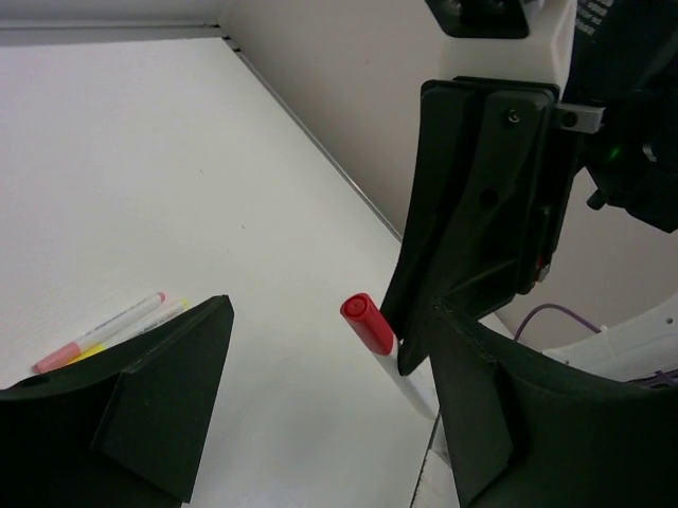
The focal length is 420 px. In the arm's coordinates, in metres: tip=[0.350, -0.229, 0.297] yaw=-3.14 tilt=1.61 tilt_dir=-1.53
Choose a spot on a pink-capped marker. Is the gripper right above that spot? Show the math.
Pink-capped marker: pixel (88, 343)
Where the gripper would land: (111, 484)
Gap right in the picture: about -0.057 m
Gap up in the picture: about 0.099 m
Picture right, in the arm's axes = (cos(yaw), sin(yaw)) = (cos(-3.14), sin(-3.14)) = (-1.000, -0.002)
Picture up, in the arm's axes = (-sin(yaw), cos(yaw)) = (0.002, -1.000)
Move = gap right * picture right + gap up * picture up = -0.057 * (-1.000, -0.002) + 0.099 * (0.002, -1.000) = (0.057, -0.099) m
Target = tip + move = (0.350, -0.229) + (0.057, -0.099) = (0.407, -0.328) m
Distance to move = sqrt(0.057^2 + (-0.099)^2) = 0.114 m
Lined up (within 0.02 m)? 0.114 >= 0.02, so no
